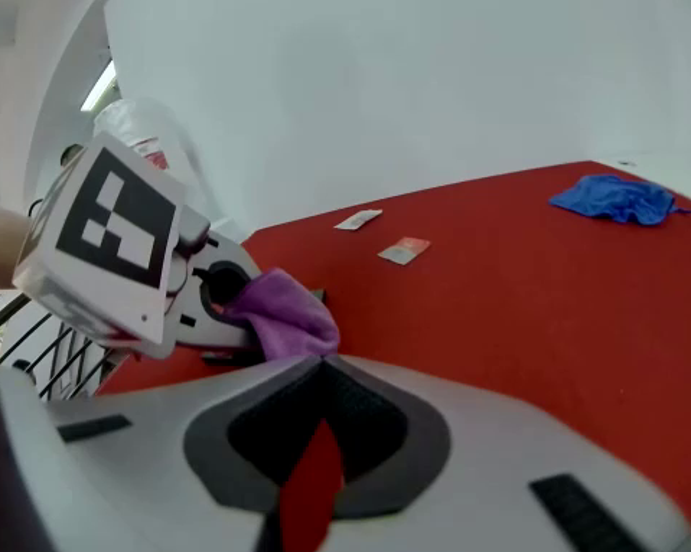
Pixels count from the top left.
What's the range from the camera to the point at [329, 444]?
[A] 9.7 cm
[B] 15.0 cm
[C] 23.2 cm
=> B
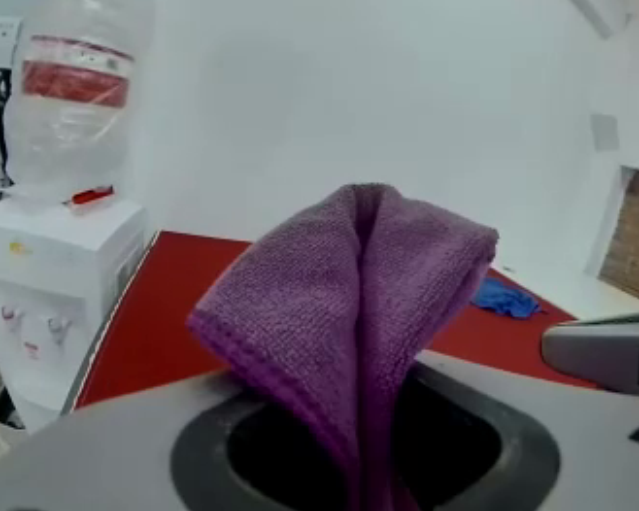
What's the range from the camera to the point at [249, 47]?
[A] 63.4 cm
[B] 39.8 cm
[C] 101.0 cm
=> A
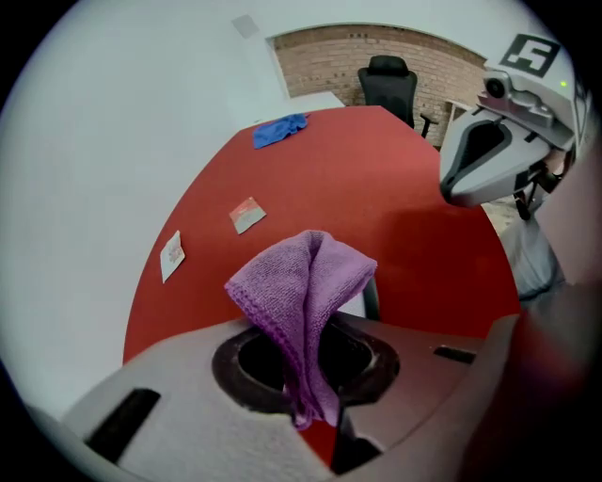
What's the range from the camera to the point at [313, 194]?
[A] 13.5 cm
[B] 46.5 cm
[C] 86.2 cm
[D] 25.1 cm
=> D
